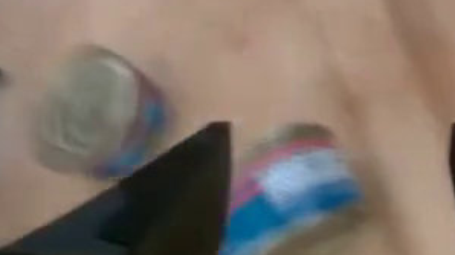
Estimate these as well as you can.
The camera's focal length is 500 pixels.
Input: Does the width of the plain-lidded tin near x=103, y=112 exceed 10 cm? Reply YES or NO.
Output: NO
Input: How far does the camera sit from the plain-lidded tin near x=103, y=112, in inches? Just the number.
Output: 12.3
